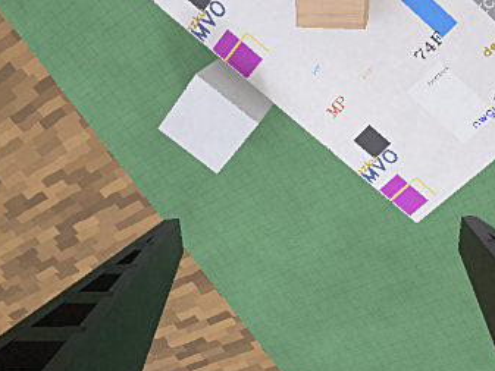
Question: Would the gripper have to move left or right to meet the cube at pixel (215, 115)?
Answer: left

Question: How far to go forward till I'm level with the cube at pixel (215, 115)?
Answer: 125 mm

